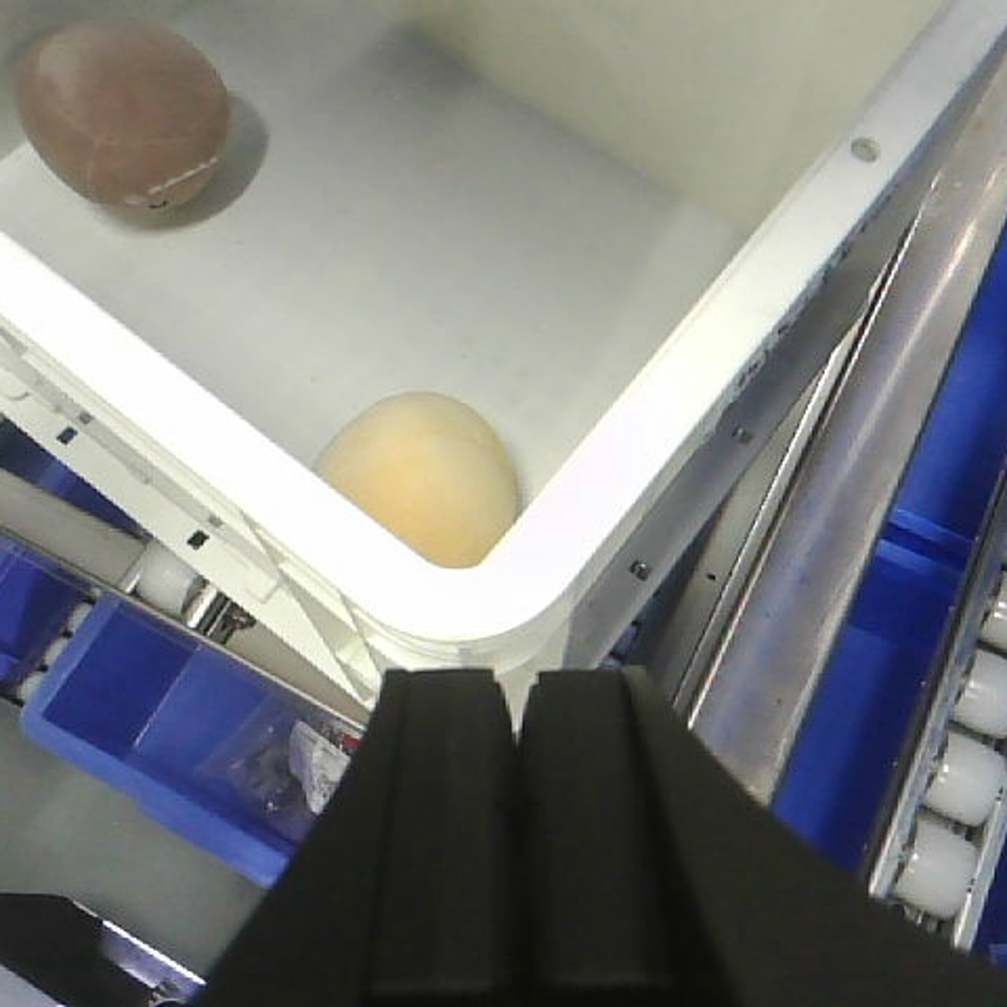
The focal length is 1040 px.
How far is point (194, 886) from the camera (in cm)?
110.1
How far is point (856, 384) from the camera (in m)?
0.418
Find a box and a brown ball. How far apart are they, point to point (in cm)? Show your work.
Box: at (533, 569), depth ~ 18.5 cm
Brown ball: at (124, 116), depth ~ 41.3 cm
Difference across the image ~ 22.0 cm
Depth difference = 41.3 - 18.5 = 22.8 cm
Straight-line distance = sqrt(difference across the image**2 + depth difference**2) = sqrt(22.0**2 + 22.8**2) = 31.7 cm
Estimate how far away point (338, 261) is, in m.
0.447
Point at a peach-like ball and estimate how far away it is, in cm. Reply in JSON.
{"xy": [418, 475], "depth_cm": 35.1}
